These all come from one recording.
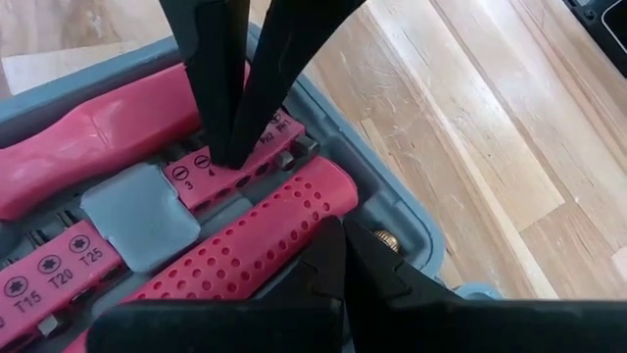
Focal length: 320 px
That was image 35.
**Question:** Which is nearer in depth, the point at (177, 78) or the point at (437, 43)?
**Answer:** point at (177, 78)

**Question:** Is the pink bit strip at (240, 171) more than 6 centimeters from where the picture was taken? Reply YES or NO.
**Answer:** YES

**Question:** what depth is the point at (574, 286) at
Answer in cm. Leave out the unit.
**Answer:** 15.5

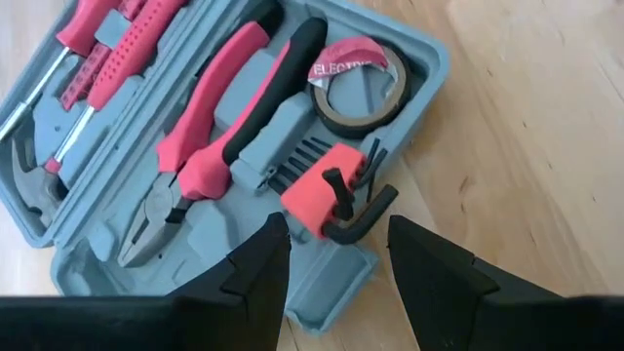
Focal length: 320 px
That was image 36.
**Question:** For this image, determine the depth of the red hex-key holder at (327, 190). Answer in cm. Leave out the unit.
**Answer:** 12.8

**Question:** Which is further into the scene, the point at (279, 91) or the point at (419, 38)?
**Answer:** point at (279, 91)

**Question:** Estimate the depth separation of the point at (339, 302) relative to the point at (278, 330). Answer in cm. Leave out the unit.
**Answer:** 5.1

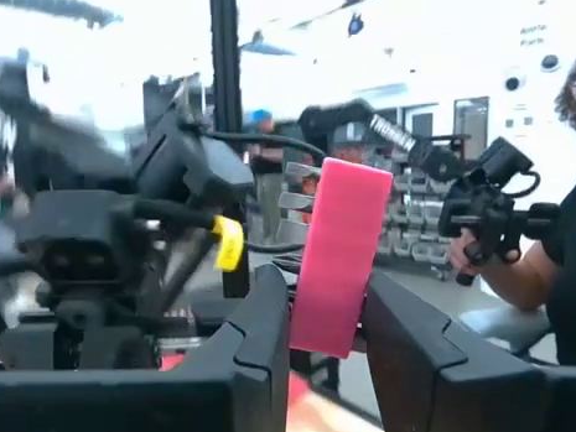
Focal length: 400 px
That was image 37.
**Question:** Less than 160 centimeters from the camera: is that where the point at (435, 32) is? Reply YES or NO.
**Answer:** NO

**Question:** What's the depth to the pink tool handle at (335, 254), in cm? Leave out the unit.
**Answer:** 9.7

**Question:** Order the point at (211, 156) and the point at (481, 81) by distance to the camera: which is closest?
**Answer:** point at (211, 156)

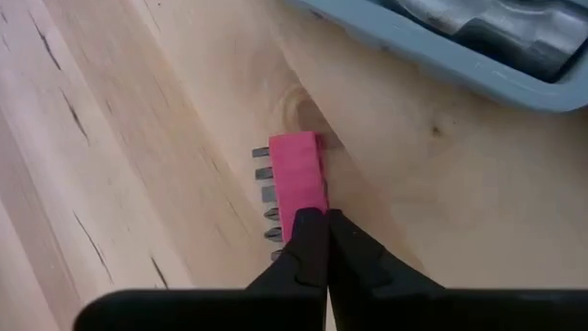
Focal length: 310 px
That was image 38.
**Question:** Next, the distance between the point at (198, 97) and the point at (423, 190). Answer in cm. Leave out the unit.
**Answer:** 7.9

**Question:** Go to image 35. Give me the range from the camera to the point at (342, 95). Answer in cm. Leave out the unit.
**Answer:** 15.7

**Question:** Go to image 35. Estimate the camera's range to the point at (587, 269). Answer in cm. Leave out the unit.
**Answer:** 16.2

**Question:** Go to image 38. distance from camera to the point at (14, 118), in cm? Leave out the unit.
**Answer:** 13.2

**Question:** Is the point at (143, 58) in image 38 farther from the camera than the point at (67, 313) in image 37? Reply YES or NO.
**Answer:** NO

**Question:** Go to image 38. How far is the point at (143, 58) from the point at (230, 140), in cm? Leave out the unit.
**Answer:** 4.6

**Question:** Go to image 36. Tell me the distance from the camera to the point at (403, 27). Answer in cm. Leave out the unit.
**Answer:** 13.8

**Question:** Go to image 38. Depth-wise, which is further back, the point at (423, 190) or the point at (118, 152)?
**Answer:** point at (118, 152)

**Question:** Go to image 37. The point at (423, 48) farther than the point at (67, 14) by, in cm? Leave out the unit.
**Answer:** 55.1

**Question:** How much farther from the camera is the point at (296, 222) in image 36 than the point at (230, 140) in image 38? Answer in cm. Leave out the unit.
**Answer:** 4.3

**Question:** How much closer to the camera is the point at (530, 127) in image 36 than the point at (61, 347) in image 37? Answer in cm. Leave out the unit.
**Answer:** 6.7

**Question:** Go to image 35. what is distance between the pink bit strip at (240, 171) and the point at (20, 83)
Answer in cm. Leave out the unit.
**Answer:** 8.9

